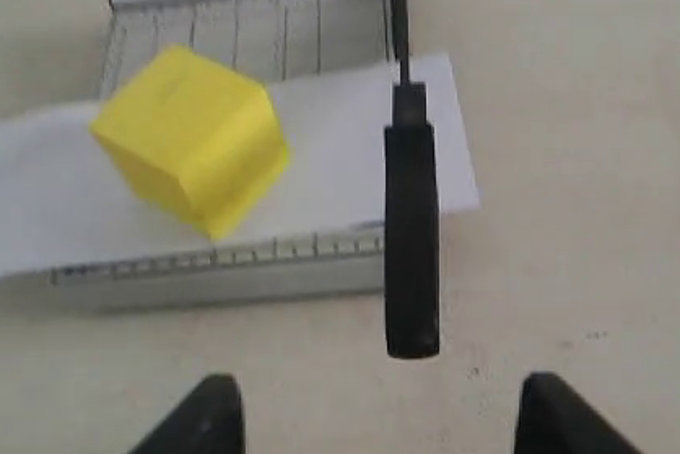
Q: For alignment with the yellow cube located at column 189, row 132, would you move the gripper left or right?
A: left
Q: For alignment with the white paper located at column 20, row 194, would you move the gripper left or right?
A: left
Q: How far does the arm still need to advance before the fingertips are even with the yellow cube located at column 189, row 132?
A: roughly 9.7 inches
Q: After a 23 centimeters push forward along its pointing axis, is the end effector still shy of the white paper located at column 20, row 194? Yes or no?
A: yes
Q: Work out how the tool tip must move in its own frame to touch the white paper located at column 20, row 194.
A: 7.4 inches to the left / 2.6 inches down / 12.0 inches forward
